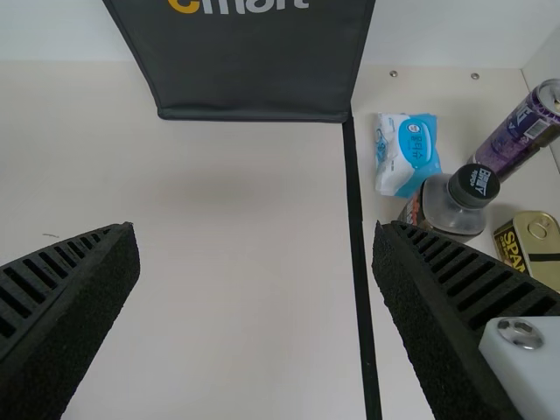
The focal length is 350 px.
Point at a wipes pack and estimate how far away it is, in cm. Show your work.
Position in the image: (407, 152)
Edges: (374, 156), (438, 156)
Apparent size = 438 - 374 = 64 px
Actual size ~ 8.8 cm
Depth = focal length * actual size / apparent size = 350 * 8.8 / 64 = 48.1 cm
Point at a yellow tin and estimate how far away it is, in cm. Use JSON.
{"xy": [531, 245], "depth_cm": 41.8}
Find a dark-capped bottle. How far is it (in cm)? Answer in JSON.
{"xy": [451, 206], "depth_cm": 33.3}
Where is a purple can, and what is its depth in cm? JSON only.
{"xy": [518, 132], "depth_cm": 41.1}
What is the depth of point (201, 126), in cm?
54.0
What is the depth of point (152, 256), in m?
0.449
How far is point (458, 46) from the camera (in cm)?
57.5
